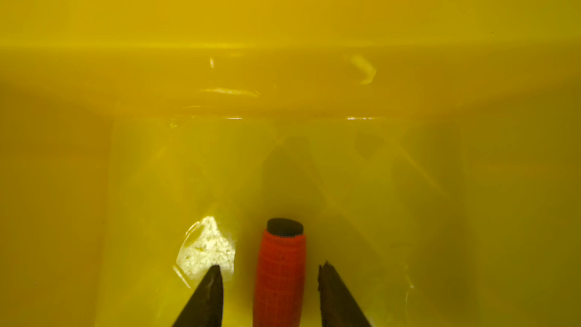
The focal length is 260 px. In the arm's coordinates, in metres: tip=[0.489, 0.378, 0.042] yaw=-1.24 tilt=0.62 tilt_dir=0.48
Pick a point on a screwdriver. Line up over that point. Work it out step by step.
Screwdriver: pixel (279, 290)
Spot straight below the gripper: (270, 279)
Error right in the image: about 0.003 m
Error up in the image: about -0.003 m
Image right, in the arm's axes = (cos(yaw), sin(yaw)) = (cos(-1.24), sin(-1.24)) = (0.325, -0.946)
Image up, in the arm's axes = (-sin(yaw), cos(yaw)) = (0.946, 0.325)
Move = error right * image right + error up * image up = 0.003 * (0.325, -0.946) + (-0.003) * (0.946, 0.325) = (-0.002, -0.004) m
Target = tip + move = (0.489, 0.378) + (-0.002, -0.004) = (0.487, 0.374) m
Length of the move = sqrt((-0.002)^2 + (-0.004)^2) = 0.004 m
Lined up already (within 0.02 m)? 0.004 < 0.02, so yes
